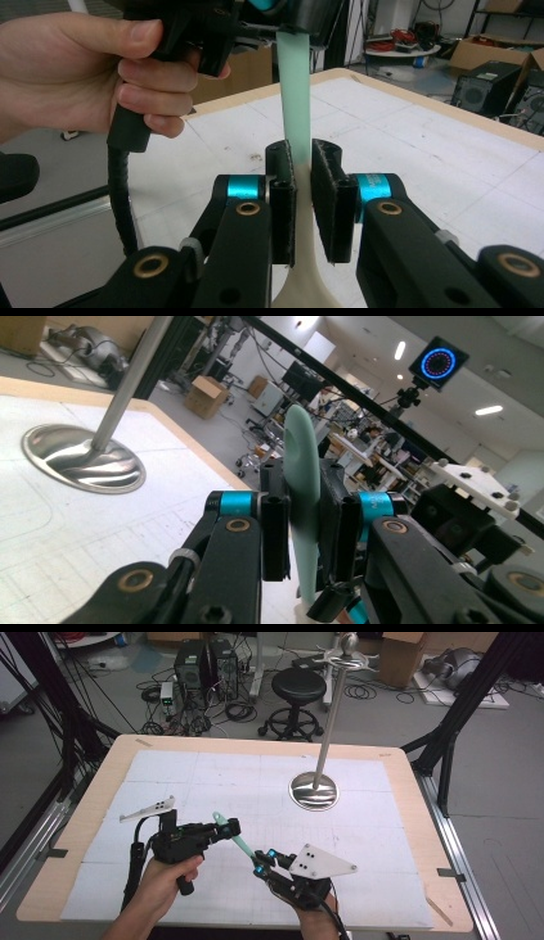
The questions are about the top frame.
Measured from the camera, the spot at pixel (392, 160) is 379 millimetres away.
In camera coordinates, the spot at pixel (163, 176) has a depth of 372 millimetres.
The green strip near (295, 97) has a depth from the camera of 99 millimetres.
